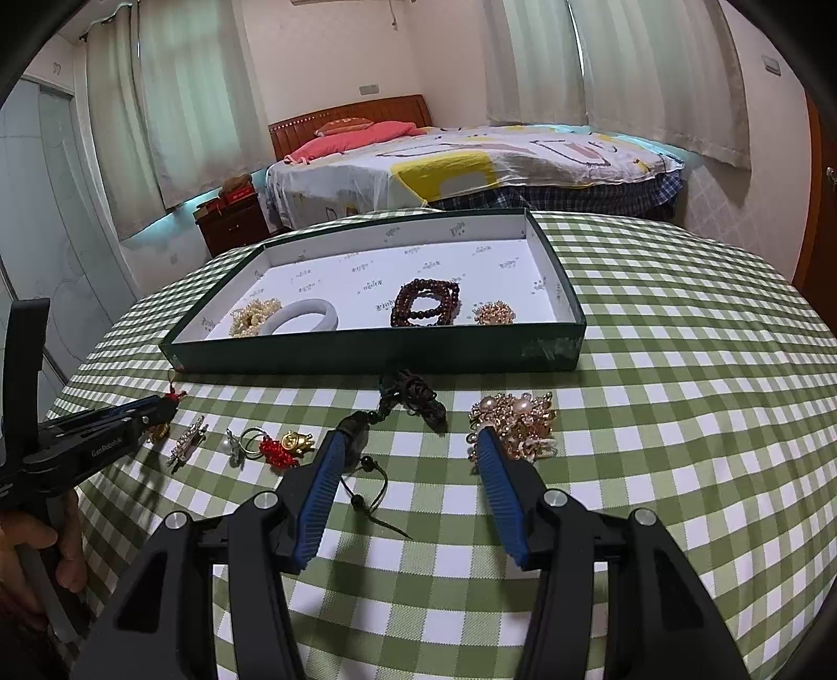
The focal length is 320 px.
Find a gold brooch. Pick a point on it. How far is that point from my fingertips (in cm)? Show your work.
Where the fingertips would meet: at (410, 446), depth ~ 12.9 cm
Gold brooch: at (495, 313), depth ~ 21.2 cm
Ahead = object depth - fingertip depth = 21.2 - 12.9 = 8.3 cm
Right of the fingertips ~ 5.8 cm
Down from the fingertips ~ -6.8 cm
Distance = sqrt(ahead**2 + right**2 + down**2) = sqrt(8.3**2 + 5.8**2 + (-6.8)**2) = 12.2 cm
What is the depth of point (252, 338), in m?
0.191
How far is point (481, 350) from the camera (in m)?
0.168
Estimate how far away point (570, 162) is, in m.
0.649
